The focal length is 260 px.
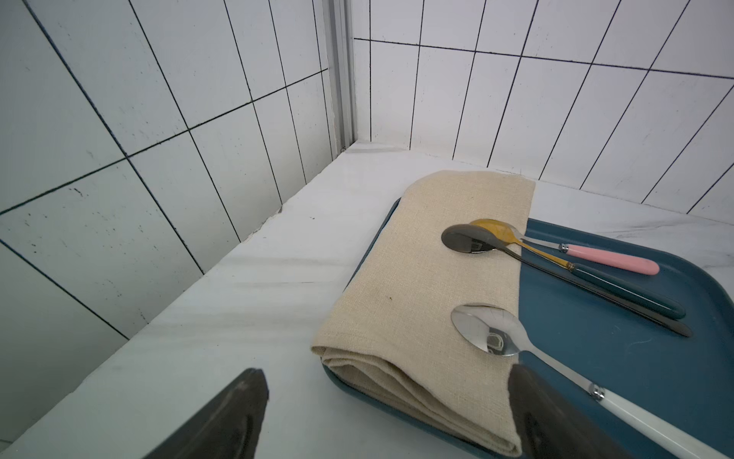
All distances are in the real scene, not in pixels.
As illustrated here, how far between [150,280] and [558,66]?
1.770ft

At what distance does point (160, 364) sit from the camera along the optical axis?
19.2 centimetres

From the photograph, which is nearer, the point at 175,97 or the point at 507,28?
the point at 175,97

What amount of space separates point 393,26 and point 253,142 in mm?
266

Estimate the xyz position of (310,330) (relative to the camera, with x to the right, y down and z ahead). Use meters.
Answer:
(-0.053, 0.077, 0.208)

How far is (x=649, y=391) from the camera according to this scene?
178mm

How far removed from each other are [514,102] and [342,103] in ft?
0.93

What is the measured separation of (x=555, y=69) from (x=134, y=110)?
1.551ft

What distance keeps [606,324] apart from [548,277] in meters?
0.05

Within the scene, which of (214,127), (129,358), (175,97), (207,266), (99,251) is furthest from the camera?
(207,266)

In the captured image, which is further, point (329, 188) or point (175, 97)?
point (329, 188)

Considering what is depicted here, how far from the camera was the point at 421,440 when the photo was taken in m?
0.15

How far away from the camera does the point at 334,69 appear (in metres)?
0.45

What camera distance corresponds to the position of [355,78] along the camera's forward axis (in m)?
0.46

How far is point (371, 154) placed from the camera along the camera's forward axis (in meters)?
0.45

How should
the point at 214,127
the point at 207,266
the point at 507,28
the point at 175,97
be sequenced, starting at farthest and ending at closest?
the point at 507,28
the point at 207,266
the point at 214,127
the point at 175,97

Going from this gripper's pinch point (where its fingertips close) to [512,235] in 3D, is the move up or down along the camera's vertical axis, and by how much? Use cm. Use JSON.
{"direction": "up", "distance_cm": 4.4}

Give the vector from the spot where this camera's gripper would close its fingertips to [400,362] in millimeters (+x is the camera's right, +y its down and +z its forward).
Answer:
(15, 28, 68)

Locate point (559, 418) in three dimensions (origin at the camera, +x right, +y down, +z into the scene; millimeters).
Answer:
(49, 47, 69)

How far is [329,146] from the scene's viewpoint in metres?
0.49

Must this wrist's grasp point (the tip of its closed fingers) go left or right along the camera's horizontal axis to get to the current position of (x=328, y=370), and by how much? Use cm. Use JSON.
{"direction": "left", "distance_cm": 3.3}

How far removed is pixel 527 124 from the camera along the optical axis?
0.39 m

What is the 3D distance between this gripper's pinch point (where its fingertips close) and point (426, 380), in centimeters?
8.0

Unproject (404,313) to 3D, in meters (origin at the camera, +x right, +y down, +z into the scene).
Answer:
(0.022, 0.060, 0.197)

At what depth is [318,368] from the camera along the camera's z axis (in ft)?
0.60

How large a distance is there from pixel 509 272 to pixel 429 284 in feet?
0.26

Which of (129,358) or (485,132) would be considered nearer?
(129,358)
